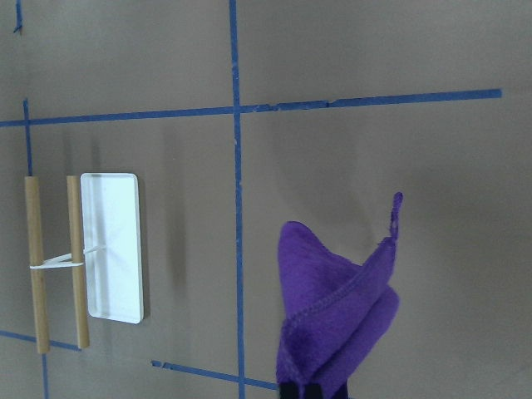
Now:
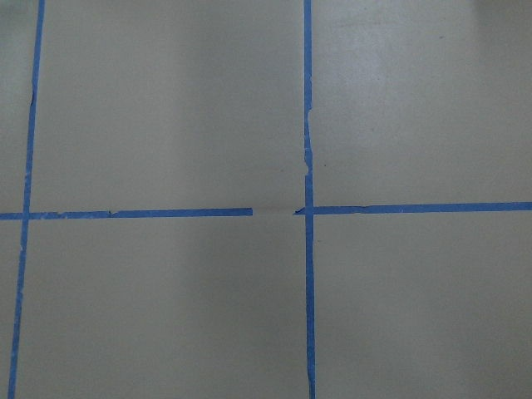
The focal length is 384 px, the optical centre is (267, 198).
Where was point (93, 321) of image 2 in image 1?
[315, 211]
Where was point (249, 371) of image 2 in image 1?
[490, 262]
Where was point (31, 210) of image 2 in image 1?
[241, 103]
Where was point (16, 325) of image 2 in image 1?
[238, 214]
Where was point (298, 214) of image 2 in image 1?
out of view
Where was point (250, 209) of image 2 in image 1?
[498, 91]
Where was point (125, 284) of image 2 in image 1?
[348, 175]
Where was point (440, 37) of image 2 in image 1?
out of view
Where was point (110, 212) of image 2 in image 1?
[328, 101]
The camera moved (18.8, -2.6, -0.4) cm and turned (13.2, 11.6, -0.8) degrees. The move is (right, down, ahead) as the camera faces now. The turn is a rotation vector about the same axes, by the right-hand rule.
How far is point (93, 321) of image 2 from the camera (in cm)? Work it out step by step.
Match in image 1: (315, 211)
Lens distortion: small
With the camera's turn undone = (315, 211) rotated by (-13.2, -11.6, 0.8) degrees = (236, 302)
Parallax in x = 236 - 93 = 143 px
Pixels from centre = 236 - 267 = -31 px
Depth = (focal length × move right - pixels from centre × move ahead) / parallax = (384 × 18.8 - (-31) × (-0.4)) / 143 = (7219.2 - 12.4) / 143 = 7206.8 / 143 = 50.4 cm
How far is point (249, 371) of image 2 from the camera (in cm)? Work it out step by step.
Match in image 1: (490, 262)
Lens distortion: small
With the camera's turn undone = (490, 262) rotated by (-13.2, -11.6, 0.8) degrees = (405, 350)
Parallax in x = 405 - 249 = 156 px
Pixels from centre = 405 - 267 = 138 px
Depth = (focal length × move right - pixels from centre × move ahead) / parallax = (384 × 18.8 - 138 × (-0.4)) / 156 = (7219.2 - (-55.2)) / 156 = 7274.4 / 156 = 46.6 cm
